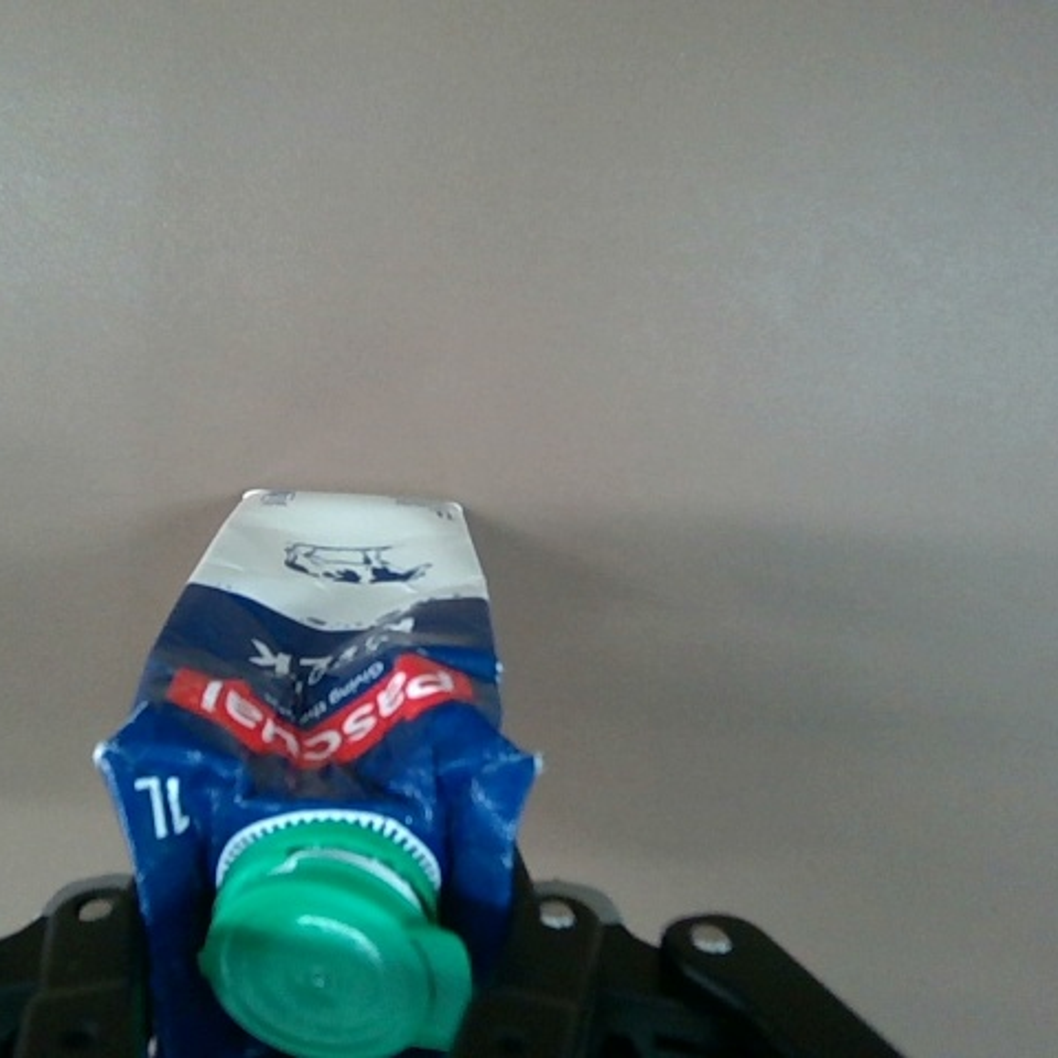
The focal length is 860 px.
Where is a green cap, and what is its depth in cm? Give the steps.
Location: (329, 957)
Edge pixels: (208, 934), (455, 934)
Span in the image = 455 - 208 = 247 px
Real span ≈ 3.1 cm
Distance from the camera = focal length × real span / span in the image = 860 × 3.1 / 247 = 10.8 cm
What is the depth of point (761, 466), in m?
0.294
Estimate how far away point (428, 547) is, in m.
0.240
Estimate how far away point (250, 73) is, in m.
0.266
